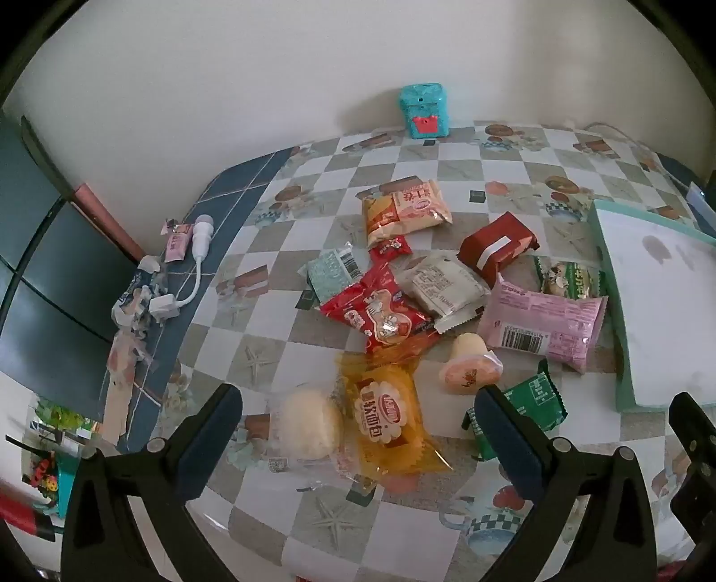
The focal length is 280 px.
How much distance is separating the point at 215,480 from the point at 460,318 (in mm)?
293

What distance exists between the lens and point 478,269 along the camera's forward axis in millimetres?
243

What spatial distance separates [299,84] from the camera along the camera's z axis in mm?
417

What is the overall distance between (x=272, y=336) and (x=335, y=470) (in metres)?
0.16

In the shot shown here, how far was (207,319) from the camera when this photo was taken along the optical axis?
13.54 inches

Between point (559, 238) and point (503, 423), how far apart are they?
266 mm

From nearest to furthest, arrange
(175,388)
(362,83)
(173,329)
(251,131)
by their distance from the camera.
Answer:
(175,388), (173,329), (362,83), (251,131)

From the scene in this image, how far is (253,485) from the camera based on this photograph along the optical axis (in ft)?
0.68

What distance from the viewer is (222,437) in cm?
8.2

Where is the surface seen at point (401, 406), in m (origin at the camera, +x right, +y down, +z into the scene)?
(0.029, 0.064, 0.170)

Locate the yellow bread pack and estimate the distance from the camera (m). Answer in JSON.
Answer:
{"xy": [387, 417], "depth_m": 0.168}

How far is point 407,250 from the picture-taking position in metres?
0.28

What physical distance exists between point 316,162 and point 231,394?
1.608 ft

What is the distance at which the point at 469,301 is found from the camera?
0.22 meters

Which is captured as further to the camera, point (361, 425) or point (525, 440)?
point (361, 425)

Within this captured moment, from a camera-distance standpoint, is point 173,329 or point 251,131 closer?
point 173,329

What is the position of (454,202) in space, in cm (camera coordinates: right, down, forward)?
(12.1, -13.1, 30.8)

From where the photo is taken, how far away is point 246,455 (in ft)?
0.75
